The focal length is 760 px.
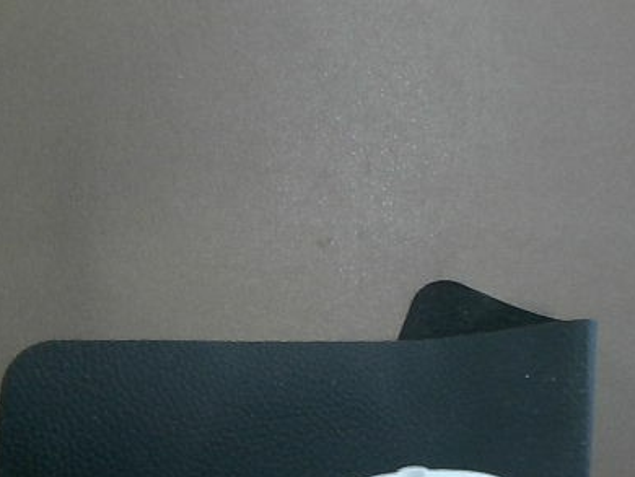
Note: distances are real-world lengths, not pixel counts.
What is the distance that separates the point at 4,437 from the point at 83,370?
2.3cm

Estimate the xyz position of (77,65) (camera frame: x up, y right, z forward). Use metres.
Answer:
(0.048, -0.067, 0.224)

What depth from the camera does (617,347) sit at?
0.212 meters

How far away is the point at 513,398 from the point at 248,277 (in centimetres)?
7.7

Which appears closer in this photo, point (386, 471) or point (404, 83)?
point (386, 471)

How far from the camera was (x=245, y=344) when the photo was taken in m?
0.195

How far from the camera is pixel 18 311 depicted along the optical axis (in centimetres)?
19.3

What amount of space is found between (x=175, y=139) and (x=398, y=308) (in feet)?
0.257

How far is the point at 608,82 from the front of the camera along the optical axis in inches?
9.87

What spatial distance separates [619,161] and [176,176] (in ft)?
0.451

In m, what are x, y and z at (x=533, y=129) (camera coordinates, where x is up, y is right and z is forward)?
(0.035, 0.068, 0.239)

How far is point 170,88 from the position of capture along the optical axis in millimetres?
225

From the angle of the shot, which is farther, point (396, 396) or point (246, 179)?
point (246, 179)

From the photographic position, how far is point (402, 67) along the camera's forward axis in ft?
0.789

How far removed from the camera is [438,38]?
247 mm

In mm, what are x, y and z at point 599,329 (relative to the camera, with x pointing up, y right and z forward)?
(-26, 82, 213)

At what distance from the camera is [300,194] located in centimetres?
21.7

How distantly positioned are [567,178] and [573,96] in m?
0.031

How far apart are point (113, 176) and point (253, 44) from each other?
6.0cm

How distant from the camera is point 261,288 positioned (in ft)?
0.670

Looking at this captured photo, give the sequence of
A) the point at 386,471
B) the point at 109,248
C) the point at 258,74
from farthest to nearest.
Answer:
the point at 258,74 → the point at 109,248 → the point at 386,471

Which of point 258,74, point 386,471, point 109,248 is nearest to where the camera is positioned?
point 386,471

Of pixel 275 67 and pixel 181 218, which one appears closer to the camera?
pixel 181 218
